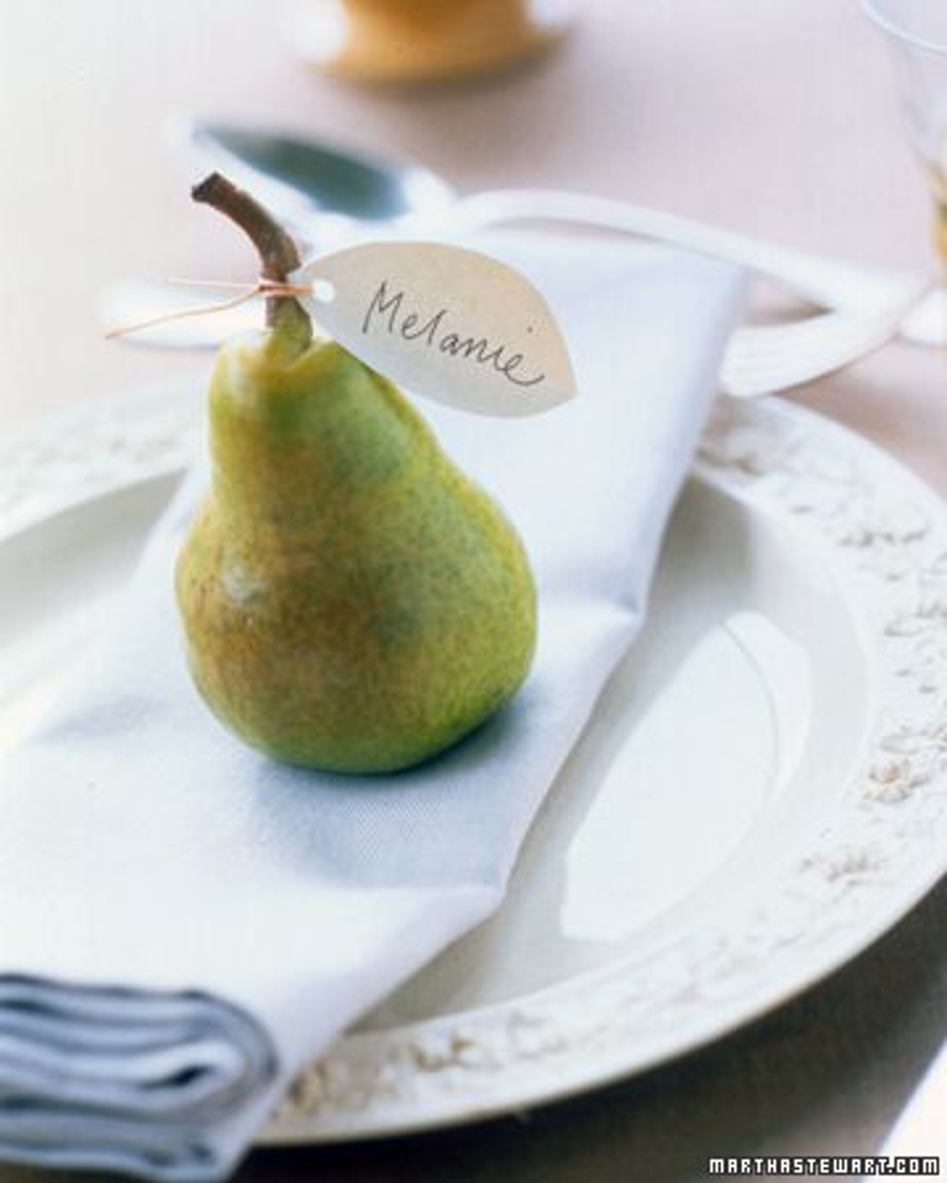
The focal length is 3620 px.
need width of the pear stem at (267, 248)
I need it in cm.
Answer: Somewhere near 0.6 centimetres.
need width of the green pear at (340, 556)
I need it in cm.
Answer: Somewhere near 6.0 centimetres.
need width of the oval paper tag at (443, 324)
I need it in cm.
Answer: Somewhere near 2.8 centimetres.
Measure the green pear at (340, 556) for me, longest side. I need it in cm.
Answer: It comes to about 11.2 centimetres.
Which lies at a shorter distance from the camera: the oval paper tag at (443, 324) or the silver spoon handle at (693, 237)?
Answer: The oval paper tag is the nearer one.
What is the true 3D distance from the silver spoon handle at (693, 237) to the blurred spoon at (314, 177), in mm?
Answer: Just about 112 millimetres.
